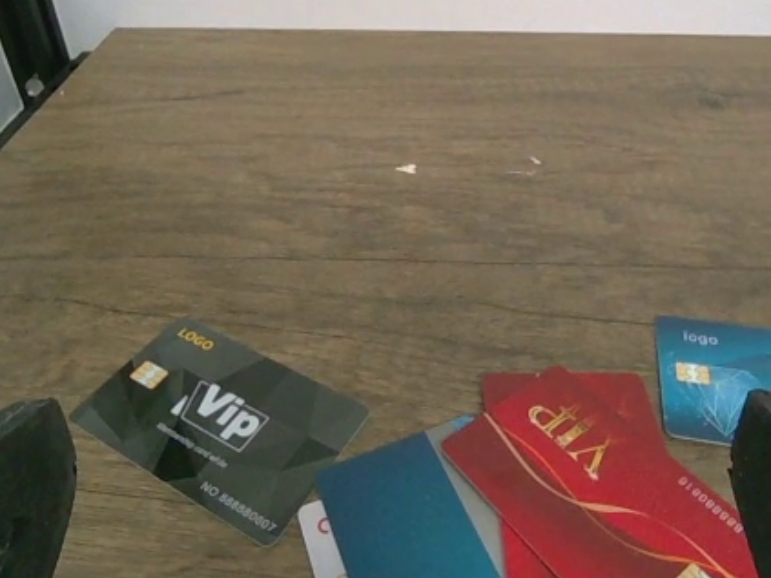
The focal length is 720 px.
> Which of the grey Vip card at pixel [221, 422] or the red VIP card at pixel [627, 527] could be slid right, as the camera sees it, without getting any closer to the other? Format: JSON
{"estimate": "the red VIP card"}
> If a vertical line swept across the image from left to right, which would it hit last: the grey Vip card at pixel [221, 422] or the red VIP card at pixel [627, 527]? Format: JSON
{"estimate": "the red VIP card"}
